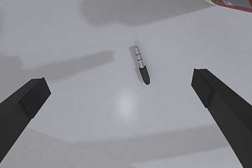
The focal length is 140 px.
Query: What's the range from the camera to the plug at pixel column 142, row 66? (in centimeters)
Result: ~18.2 cm.
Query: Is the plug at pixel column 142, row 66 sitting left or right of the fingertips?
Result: Right.
